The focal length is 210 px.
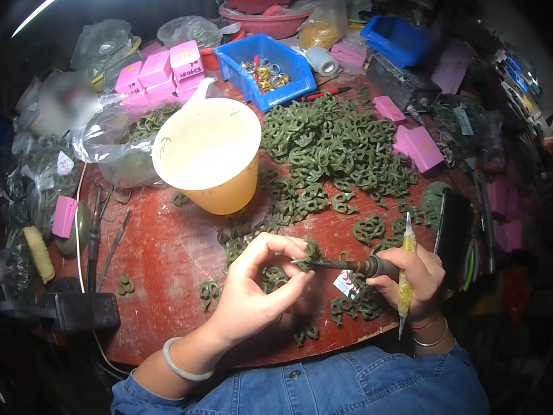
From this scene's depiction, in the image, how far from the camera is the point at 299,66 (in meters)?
0.33

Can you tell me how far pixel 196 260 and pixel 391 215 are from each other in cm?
30.7

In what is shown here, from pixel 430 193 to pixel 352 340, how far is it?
0.28 metres

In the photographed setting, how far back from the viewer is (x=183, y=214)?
29.5 cm

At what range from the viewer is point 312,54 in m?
0.37

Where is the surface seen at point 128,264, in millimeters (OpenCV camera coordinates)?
(-234, 88, 267)

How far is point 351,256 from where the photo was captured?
11.37 inches

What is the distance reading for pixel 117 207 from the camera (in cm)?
29.3

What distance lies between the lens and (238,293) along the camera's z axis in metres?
0.18

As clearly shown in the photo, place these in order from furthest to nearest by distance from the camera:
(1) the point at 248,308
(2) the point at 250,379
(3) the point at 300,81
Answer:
(3) the point at 300,81 → (2) the point at 250,379 → (1) the point at 248,308

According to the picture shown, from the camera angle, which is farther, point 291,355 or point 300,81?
point 300,81

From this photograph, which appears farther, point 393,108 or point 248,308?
point 393,108

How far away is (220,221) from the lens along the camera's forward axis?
29.4 cm

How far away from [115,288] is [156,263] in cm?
9.7

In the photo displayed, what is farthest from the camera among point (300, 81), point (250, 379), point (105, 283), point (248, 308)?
point (300, 81)

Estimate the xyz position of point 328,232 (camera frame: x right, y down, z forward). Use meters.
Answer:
(0.074, 0.035, 0.298)

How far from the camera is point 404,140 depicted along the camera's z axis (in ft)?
1.06

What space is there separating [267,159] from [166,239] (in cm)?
19.8

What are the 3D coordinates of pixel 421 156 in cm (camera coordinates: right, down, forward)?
(25.5, -9.3, 30.3)

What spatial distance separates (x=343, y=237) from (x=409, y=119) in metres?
0.33

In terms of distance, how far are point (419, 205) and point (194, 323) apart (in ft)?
1.33

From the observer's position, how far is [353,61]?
437mm

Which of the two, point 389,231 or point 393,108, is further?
point 393,108
